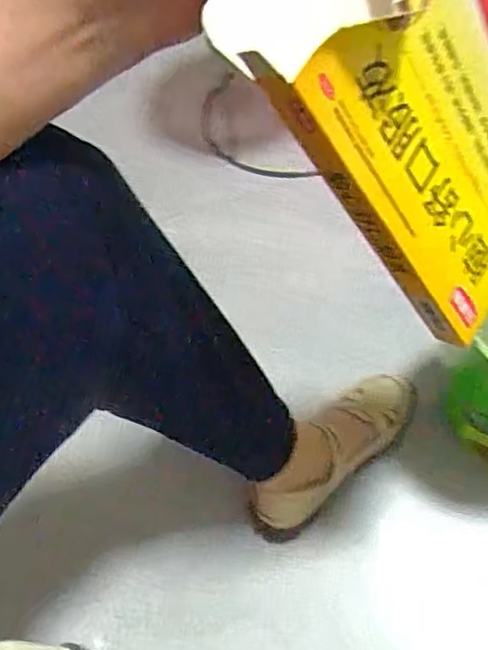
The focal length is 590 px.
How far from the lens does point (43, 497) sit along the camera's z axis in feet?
2.301

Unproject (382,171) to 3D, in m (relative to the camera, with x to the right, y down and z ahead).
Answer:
(0.078, -0.084, 0.331)

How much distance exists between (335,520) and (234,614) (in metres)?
0.155

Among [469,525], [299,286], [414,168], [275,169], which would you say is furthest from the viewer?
[275,169]

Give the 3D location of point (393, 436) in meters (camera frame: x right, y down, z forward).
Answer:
(0.182, 0.135, 0.689)

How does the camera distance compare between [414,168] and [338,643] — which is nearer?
[414,168]

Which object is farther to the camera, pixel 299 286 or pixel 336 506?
pixel 299 286

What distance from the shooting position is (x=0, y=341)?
0.373 meters

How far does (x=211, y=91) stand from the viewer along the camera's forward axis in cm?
111.9

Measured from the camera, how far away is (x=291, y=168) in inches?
39.31

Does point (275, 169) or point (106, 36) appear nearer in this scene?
point (106, 36)

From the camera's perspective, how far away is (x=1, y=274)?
35.1 cm

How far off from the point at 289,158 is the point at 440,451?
1.873ft

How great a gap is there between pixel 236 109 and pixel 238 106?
0.012 m

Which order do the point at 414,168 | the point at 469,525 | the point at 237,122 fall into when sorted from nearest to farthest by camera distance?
the point at 414,168, the point at 469,525, the point at 237,122

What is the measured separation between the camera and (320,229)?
0.889 m

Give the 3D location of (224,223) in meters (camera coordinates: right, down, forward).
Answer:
(-0.029, -0.159, 0.956)

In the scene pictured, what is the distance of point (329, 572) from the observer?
64.1 cm

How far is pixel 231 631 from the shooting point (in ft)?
2.047

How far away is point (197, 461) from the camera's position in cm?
66.7

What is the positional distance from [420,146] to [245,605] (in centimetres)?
52.0

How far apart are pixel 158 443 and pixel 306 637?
0.270 m

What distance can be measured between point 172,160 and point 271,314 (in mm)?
315
